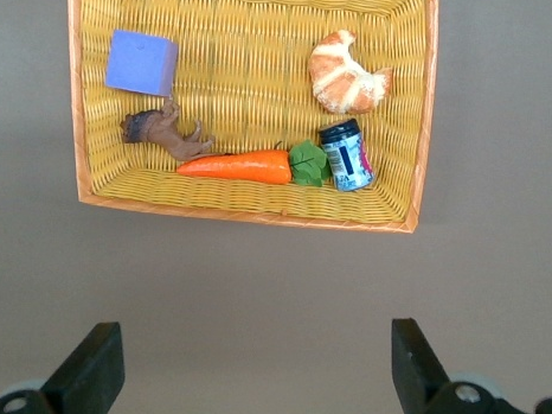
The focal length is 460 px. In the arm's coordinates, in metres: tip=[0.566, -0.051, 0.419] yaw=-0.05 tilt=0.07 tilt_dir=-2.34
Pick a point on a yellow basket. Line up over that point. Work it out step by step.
Yellow basket: at (245, 18)
Spot straight below the gripper: (292, 154)
Error right in the image ~ -0.054 m
Error up in the image ~ 0.159 m
Image right, in the arm's axes = (cos(yaw), sin(yaw)) = (cos(-0.05), sin(-0.05)) = (0.999, -0.050)
Image up, in the arm's axes = (-sin(yaw), cos(yaw)) = (0.050, 0.999)
Move = error right * image right + error up * image up = -0.054 * (0.999, -0.050) + 0.159 * (0.050, 0.999) = (-0.046, 0.162) m
New position = tip + move = (0.566, -0.051) + (-0.046, 0.162) = (0.520, 0.111) m
Distance to move = sqrt((-0.046)**2 + 0.162**2) = 0.168 m
Lined up already (within 0.02 m)? 0.168 >= 0.02, so no
